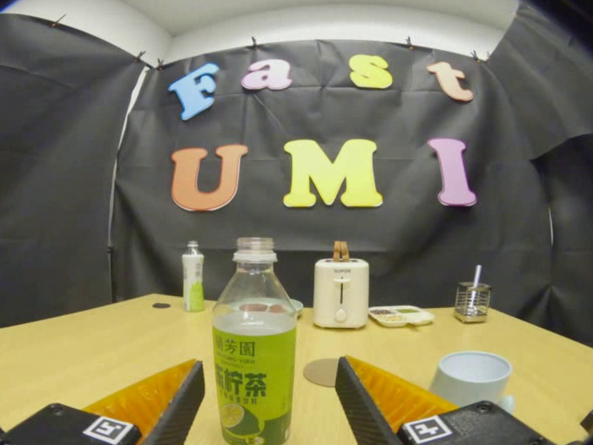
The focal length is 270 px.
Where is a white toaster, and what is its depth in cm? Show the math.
Location: (339, 305)
Edge pixels: (313, 293), (367, 293)
Size in the image = 367 − 313 = 54 px
Real size ≈ 11.7 cm
Distance = focal length × real size / size in the image = 270 × 11.7 / 54 = 58.5 cm
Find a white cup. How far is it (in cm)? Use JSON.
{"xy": [463, 384], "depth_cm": 14.3}
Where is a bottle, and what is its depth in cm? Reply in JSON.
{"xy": [252, 310], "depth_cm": 15.6}
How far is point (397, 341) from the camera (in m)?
0.45
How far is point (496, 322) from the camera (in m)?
0.46
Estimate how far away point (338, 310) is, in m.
0.56
